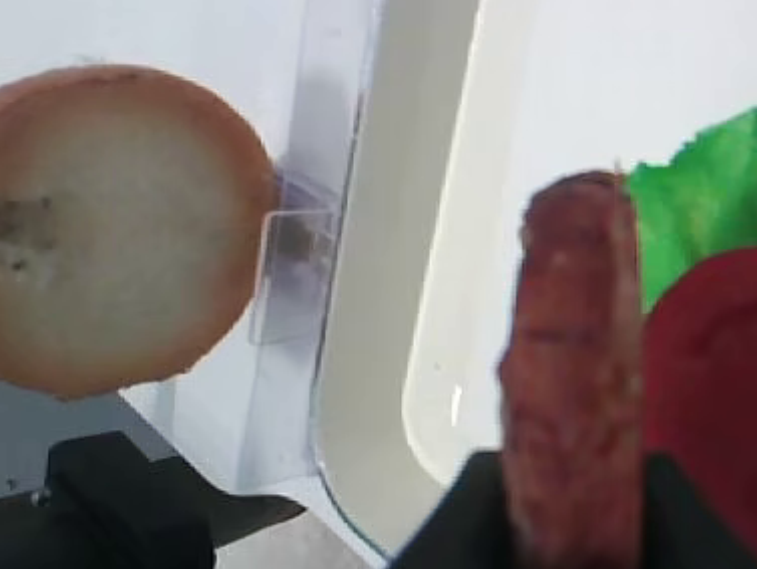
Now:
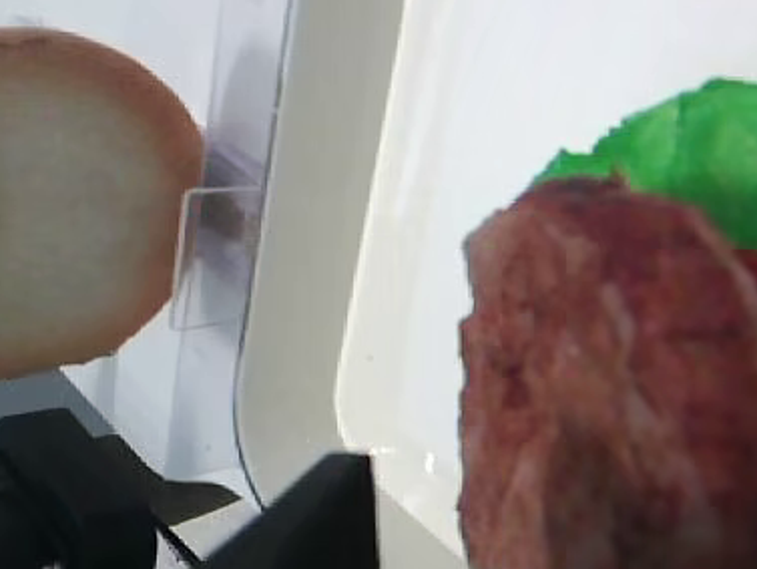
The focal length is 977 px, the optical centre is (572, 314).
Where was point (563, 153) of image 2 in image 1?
[642, 167]
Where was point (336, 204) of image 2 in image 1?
[406, 222]
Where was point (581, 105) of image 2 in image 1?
[644, 123]
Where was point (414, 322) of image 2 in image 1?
[481, 331]
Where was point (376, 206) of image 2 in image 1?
[442, 223]
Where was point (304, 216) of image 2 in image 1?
[377, 234]
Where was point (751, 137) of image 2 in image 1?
out of view
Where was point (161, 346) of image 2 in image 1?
[222, 366]
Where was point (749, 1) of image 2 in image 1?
out of view
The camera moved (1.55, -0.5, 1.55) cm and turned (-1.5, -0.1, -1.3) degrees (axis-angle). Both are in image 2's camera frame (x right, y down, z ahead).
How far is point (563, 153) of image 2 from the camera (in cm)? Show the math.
Same point in image 1: (642, 167)
Lens distortion: small
Without the rotation = (642, 167) rotated by (1.5, 0.1, 1.3) degrees = (648, 142)
Disparity in x = 648 - 563 = 85 px
Pixels from centre = 648 - 572 = 76 px
Depth = (focal length * move right - pixels from centre * move ahead) / disparity = (977 * 1.55 - 76 * 1.55) / 85 = (1514.35 - 117.8) / 85 = 1396.55 / 85 = 16.4 cm
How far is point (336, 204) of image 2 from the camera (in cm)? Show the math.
Same point in image 1: (406, 222)
Lens distortion: small
Without the rotation = (406, 222) rotated by (1.5, 0.1, 1.3) degrees = (410, 192)
Disparity in x = 410 - 336 = 74 px
Pixels from centre = 410 - 572 = -162 px
Depth = (focal length * move right - pixels from centre * move ahead) / disparity = (977 * 1.55 - (-162) * 1.55) / 74 = (1514.35 - (-251.1)) / 74 = 1765.45 / 74 = 23.9 cm
